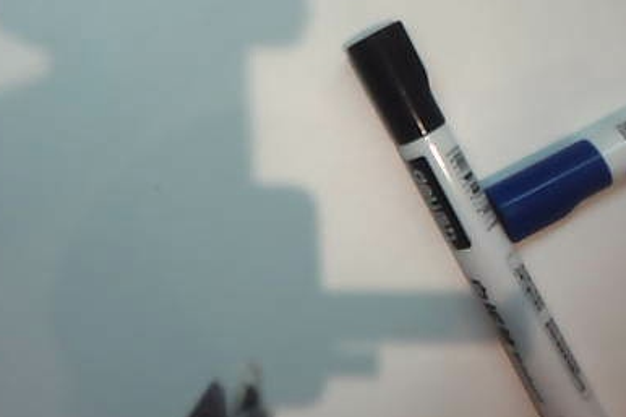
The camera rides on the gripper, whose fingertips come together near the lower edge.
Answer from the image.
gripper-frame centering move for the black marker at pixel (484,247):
Right: 57 mm / down: 46 mm.
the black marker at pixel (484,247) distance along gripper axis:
91 mm.
